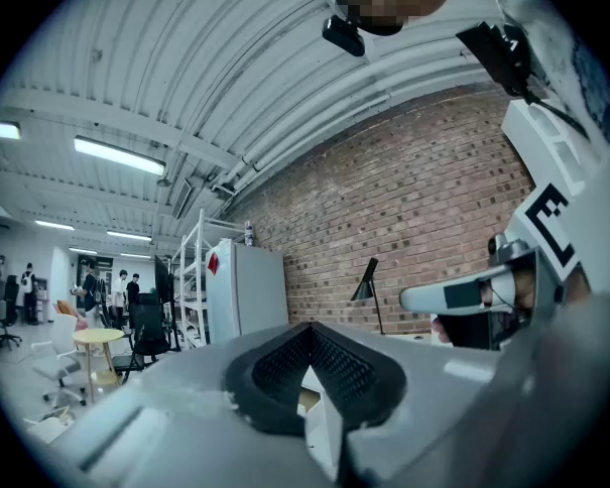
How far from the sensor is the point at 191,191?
1845 mm

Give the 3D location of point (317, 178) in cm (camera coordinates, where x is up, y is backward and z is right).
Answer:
(60.1, -134.0, 11.2)

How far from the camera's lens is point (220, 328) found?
0.962 metres

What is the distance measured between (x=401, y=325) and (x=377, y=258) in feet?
1.498

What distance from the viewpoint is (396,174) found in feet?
3.032

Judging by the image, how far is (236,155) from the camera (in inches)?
69.56

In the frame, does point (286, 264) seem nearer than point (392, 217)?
No

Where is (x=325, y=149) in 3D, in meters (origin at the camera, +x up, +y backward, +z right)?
(0.912, -1.329, 0.196)

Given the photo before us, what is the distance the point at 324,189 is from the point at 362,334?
4.310ft

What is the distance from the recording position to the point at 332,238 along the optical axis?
117.6 cm

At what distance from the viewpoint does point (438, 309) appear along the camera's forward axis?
0.109 metres

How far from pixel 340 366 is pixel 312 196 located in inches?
54.22

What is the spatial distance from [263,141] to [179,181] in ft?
5.802

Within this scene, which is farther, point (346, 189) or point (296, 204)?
point (296, 204)

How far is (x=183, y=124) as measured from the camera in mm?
1122

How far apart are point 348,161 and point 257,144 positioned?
0.878 metres

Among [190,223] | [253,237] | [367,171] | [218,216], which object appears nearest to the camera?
[367,171]

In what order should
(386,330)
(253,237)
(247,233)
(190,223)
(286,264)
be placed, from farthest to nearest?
1. (190,223)
2. (253,237)
3. (286,264)
4. (247,233)
5. (386,330)

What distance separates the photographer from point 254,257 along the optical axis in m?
1.131

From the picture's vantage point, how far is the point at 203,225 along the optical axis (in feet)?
4.554

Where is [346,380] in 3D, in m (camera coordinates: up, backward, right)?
(-0.073, -0.064, 0.022)

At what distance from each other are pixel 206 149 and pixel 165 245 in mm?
3394

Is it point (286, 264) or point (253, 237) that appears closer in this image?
point (286, 264)
